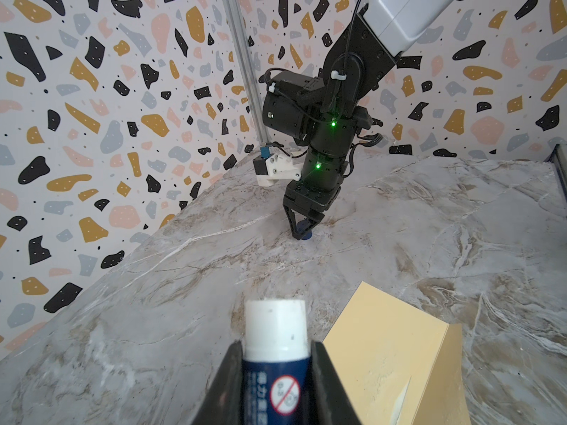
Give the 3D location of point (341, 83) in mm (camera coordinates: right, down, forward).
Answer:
(62, -130, 266)

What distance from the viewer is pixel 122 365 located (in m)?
0.32

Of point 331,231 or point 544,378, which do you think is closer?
point 544,378

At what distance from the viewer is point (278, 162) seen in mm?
410

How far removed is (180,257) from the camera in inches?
18.32

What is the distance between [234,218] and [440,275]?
1.270 feet

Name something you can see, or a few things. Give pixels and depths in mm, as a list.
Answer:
- glue stick [274,350]: 73 mm

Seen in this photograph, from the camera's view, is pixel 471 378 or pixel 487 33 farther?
pixel 487 33

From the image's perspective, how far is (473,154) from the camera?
1.888ft

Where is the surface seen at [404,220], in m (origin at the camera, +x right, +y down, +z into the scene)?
(0.212, 0.014, 0.421)

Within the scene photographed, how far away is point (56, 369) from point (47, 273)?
0.17 meters

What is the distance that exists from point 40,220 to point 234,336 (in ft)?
1.28

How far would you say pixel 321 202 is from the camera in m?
0.35

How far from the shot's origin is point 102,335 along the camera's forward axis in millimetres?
363

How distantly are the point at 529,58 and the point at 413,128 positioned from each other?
0.688 ft

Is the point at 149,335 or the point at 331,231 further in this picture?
the point at 331,231

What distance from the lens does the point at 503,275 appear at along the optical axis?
31.3cm

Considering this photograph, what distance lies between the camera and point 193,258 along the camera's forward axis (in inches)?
17.95
